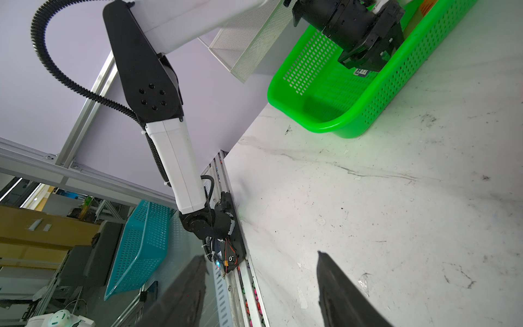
<question>How much must you move, and which ways, to put your fingers on the green tray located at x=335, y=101?</question>
<answer>Estimate: 17.5cm right, 0.9cm up and 35.6cm forward.</answer>
